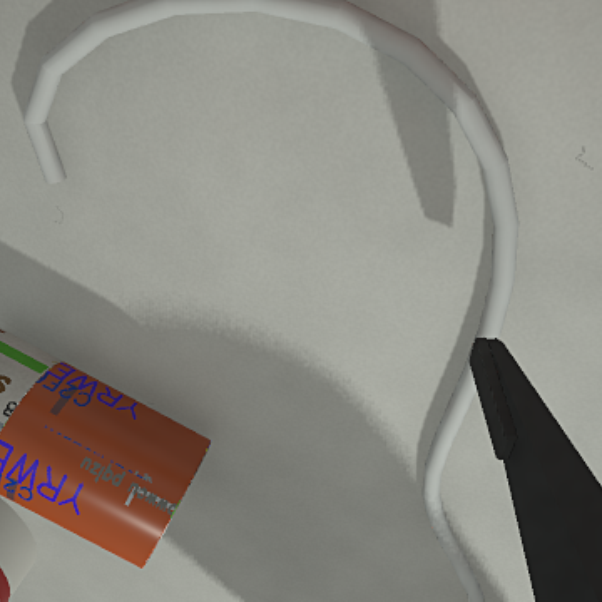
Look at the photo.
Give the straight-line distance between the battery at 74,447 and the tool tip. From the end effector fingertips to the battery at 74,447 it is 5.4cm.
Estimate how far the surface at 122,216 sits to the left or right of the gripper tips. Taken left-right from the claw, the surface at 122,216 is located 2.4cm left.
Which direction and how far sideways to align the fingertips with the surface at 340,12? Laterally, the surface at 340,12 lies away from the gripper tips by 1.9cm right.
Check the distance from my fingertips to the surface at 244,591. The surface at 244,591 lies roughly 12.8cm from the fingertips.
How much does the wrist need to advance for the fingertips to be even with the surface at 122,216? The along-axis distance from the fingertips to the surface at 122,216 works out to 3.6cm.
